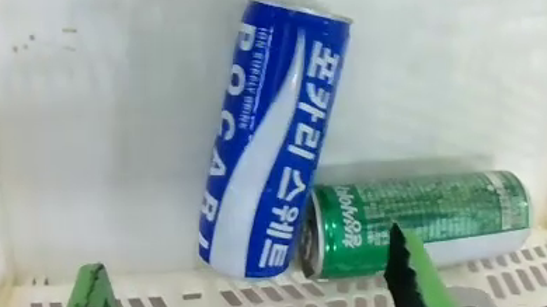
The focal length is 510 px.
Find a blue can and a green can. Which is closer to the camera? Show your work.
Blue can: at (292, 48), depth ≈ 21.3 cm
Green can: at (469, 216), depth ≈ 25.2 cm
Depths: 21.3 < 25.2
Closer: blue can
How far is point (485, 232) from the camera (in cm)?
25.1
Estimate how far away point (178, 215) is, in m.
0.285
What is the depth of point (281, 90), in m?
0.217
